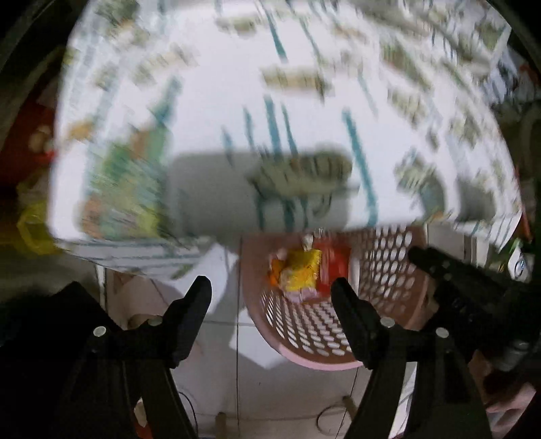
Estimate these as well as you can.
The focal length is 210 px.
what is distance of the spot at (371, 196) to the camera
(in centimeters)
11
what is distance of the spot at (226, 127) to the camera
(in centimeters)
11
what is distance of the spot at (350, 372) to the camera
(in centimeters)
41
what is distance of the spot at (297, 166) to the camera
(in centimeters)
11
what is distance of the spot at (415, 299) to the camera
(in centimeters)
21
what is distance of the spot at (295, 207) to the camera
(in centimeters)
10
